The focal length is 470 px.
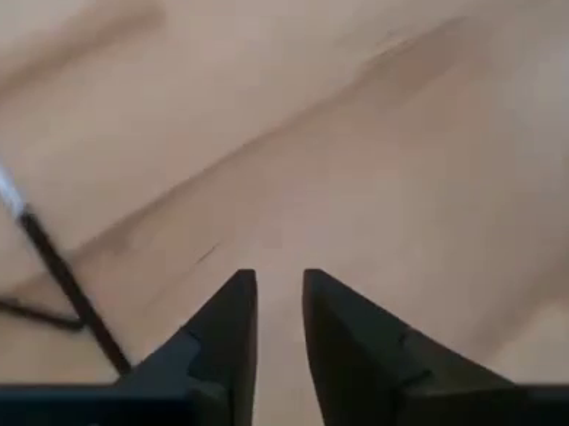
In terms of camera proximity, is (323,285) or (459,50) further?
(459,50)

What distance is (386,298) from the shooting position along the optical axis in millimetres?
218

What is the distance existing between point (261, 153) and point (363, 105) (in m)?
0.060

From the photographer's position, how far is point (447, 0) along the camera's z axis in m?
0.272

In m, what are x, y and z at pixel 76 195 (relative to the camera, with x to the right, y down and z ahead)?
(-0.087, -0.007, 0.189)

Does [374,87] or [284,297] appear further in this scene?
[374,87]

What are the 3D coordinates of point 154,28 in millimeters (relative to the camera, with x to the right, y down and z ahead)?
(-61, -87, 217)

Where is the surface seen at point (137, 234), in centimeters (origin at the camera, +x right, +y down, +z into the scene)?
(-6.2, 0.9, 19.2)

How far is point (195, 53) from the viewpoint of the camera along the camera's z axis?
0.220 metres

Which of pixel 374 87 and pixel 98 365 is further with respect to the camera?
pixel 374 87

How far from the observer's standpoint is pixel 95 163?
7.64 inches

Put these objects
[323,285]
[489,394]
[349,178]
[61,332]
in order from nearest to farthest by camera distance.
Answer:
[489,394] → [323,285] → [61,332] → [349,178]

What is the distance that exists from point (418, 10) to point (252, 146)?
12.7cm

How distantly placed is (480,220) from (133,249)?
168 millimetres

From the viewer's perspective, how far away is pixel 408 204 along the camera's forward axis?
0.764 ft

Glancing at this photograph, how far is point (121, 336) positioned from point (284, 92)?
0.438 feet

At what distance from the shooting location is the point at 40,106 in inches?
7.59

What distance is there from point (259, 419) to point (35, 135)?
0.150 m

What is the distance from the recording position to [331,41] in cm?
24.3

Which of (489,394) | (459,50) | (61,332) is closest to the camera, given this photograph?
(489,394)

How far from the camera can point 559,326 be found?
0.241 m

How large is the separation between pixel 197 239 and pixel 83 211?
4.8cm

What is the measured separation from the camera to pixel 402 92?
248mm
